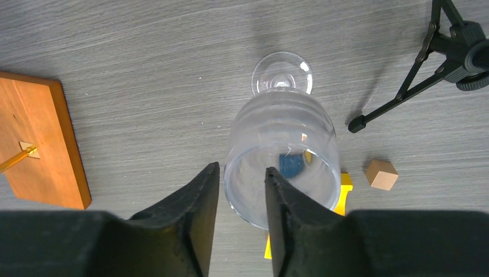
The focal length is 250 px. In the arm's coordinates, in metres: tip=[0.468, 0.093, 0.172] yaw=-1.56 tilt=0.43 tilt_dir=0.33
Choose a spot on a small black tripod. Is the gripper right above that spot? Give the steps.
Small black tripod: at (464, 69)
Going straight down, the gripper lands at: (262, 92)
Gap right in the image ≈ 0.155 m
Gap up in the image ≈ 0.046 m
Image right, in the arm's axes = (cos(yaw), sin(yaw)) = (cos(-1.56), sin(-1.56)) = (0.011, -1.000)
Image up, in the arm's axes = (-sin(yaw), cos(yaw)) = (1.000, 0.011)
Move = gap right × image right + gap up × image up = 0.155 × (0.011, -1.000) + 0.046 × (1.000, 0.011) = (0.048, -0.154) m
New position = tip + move = (0.468, 0.093) + (0.048, -0.154) = (0.516, -0.061) m
Distance to move = √(0.048² + (-0.154)²) = 0.161 m
Lined up (within 0.02 m)? 0.161 ≥ 0.02, so no
